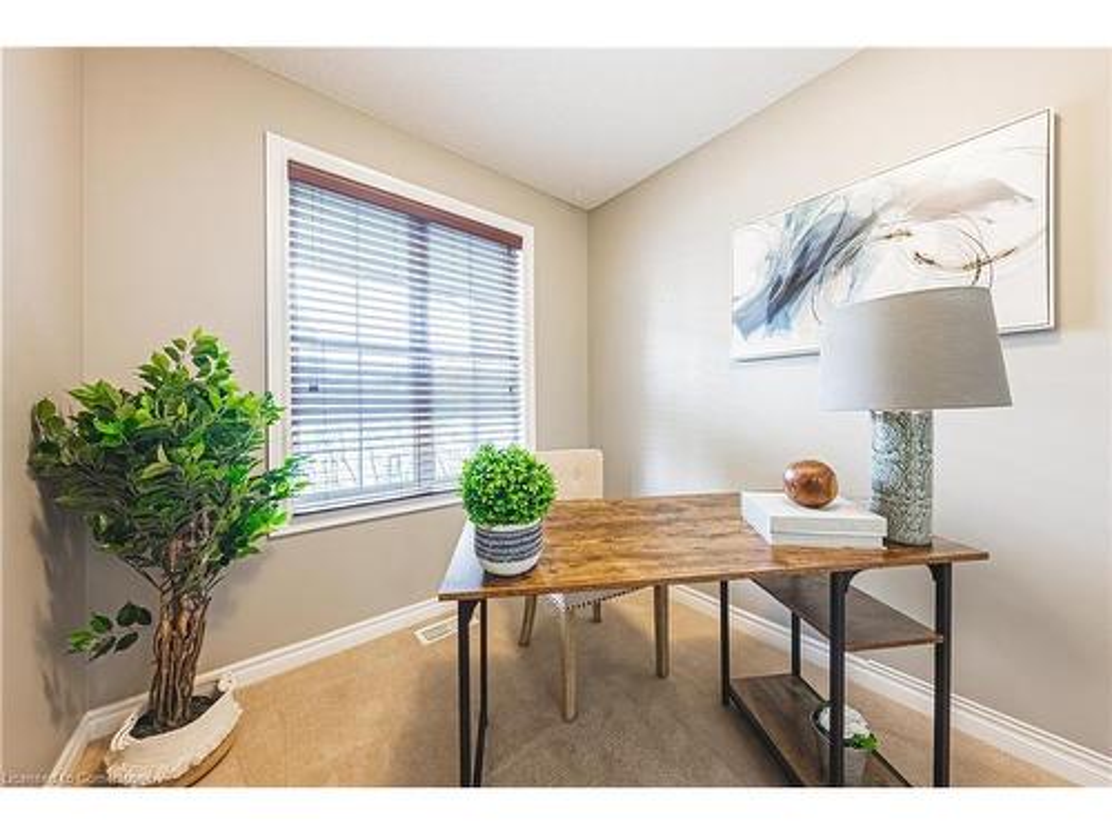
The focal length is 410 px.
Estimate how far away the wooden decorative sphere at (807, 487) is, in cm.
109.4
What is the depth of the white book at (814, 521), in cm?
103.7
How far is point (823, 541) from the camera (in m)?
1.025
